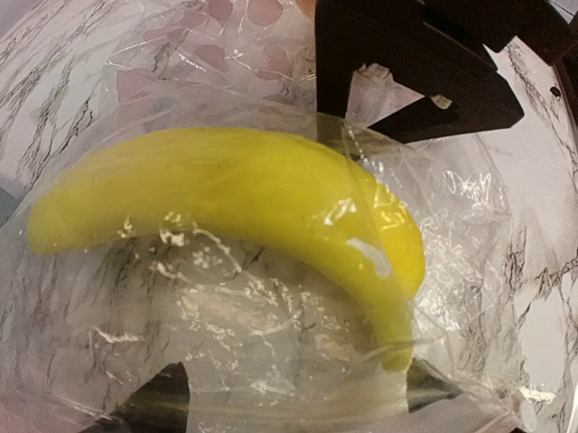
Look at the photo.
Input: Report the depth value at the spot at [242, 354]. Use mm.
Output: About 119 mm
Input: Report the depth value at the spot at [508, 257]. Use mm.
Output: About 133 mm
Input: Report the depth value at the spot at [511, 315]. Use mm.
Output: About 122 mm
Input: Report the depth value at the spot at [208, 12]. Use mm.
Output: About 212 mm
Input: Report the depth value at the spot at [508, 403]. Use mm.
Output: About 106 mm
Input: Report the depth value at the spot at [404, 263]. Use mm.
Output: About 90 mm
